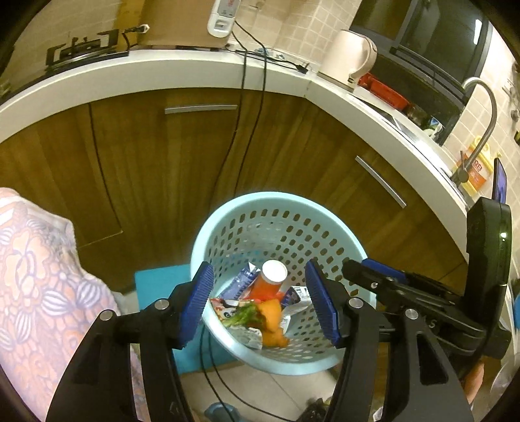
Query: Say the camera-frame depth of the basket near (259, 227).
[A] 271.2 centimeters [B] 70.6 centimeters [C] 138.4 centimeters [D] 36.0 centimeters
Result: [D] 36.0 centimeters
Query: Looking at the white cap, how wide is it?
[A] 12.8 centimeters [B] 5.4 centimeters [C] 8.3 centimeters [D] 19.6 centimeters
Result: [B] 5.4 centimeters
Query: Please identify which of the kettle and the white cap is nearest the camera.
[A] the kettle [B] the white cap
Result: [B] the white cap
